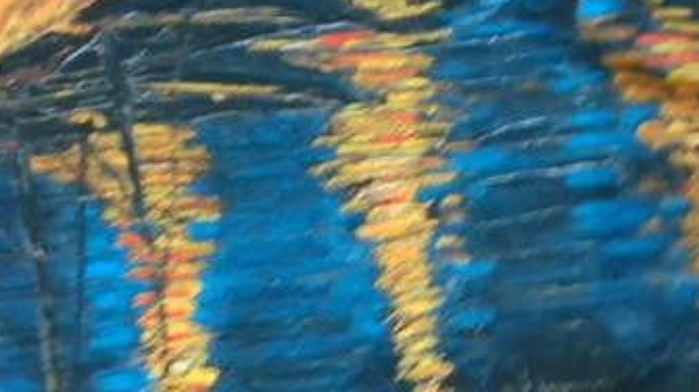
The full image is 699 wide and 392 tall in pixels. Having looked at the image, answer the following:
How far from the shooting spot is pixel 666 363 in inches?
16.55

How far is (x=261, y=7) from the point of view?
454mm

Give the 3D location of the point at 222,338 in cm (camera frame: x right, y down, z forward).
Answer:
(-6.0, 6.7, 44.8)

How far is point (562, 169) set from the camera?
43.2cm

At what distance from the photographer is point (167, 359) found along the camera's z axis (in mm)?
451

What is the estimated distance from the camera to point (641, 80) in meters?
0.428

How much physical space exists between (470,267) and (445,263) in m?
0.012

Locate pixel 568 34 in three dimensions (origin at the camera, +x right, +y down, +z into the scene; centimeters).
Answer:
(10.1, -7.4, 43.2)

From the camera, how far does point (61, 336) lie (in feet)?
1.501

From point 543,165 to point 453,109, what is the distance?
49mm

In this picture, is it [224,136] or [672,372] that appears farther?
[224,136]

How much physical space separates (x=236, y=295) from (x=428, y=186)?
10.4cm

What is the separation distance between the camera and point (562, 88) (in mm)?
434

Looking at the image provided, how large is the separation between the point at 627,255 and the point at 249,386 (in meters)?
0.187

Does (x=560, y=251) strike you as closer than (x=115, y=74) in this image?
Yes

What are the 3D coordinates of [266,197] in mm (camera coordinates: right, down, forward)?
(-39, 1, 449)

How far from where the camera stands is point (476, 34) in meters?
0.440

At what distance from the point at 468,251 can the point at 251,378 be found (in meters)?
0.118

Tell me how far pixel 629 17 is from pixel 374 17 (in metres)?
0.117

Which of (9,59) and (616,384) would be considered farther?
(9,59)

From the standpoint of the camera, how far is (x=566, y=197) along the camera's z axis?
1.416 ft
